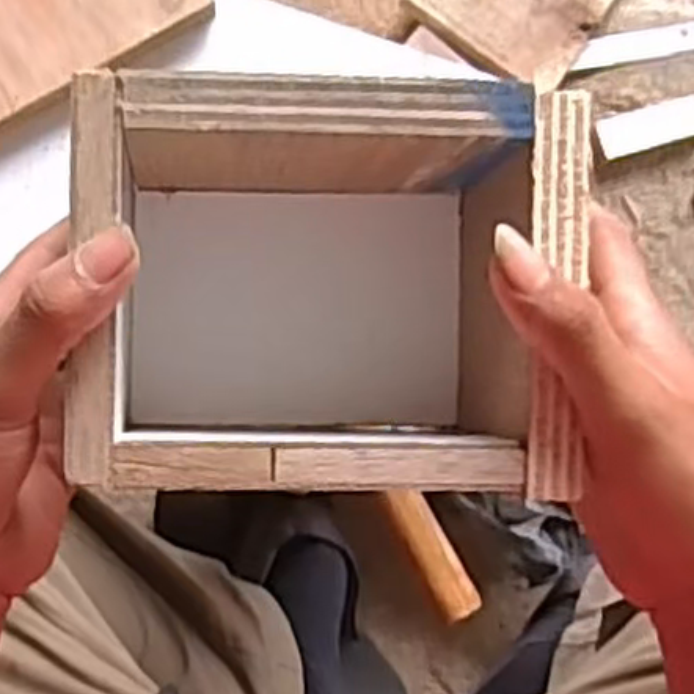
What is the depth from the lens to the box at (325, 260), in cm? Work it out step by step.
Edges: (70, 244), (587, 244)
Physical size parallel to the image plane ≈ 17.6 cm
Size in the image = 587 - 70 = 517 px
Focal length ≈ 1090 px
Depth = focal length × physical size / size in the image = 1090 × 17.6 / 517 = 37.1 cm
